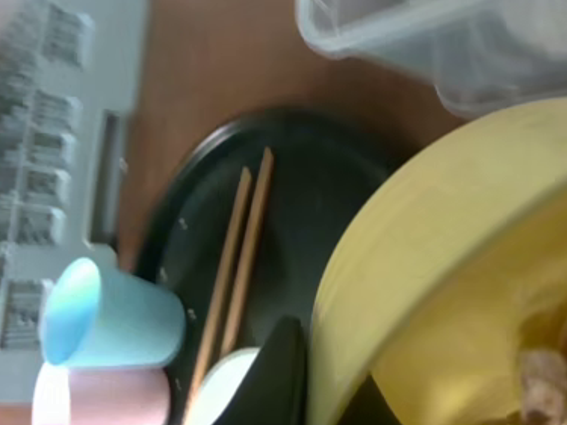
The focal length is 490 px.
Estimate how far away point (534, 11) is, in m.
0.158
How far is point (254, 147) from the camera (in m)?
0.367
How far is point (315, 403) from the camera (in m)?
0.067
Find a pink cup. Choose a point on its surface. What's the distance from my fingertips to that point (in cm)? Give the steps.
Where the fingertips would meet: pixel (307, 342), depth ≈ 9.5 cm
Pink cup: pixel (92, 403), depth ≈ 34.2 cm
Forward = object depth − fingertip depth = 34.2 − 9.5 = 24.7 cm
Right of the fingertips ≈ -15.2 cm
Down from the fingertips ≈ 13.4 cm
Total distance = √(forward² + right² + down²) = √(24.7² + (-15.2)² + 13.4²) = 31.9 cm
